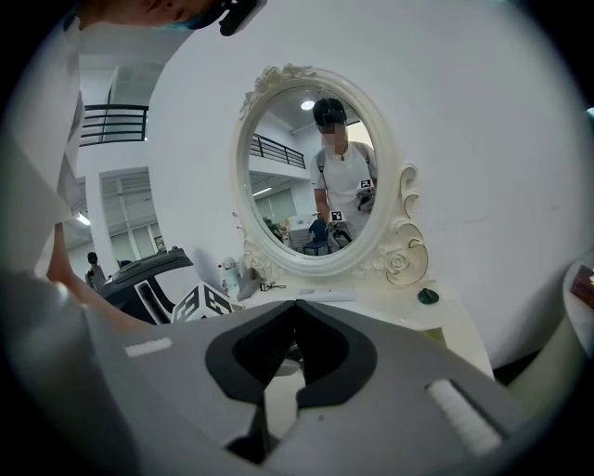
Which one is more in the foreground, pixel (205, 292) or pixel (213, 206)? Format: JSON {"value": "pixel (205, 292)"}
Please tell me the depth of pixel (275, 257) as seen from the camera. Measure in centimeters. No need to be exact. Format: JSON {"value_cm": 51}
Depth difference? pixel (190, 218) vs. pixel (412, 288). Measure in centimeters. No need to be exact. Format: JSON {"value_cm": 50}
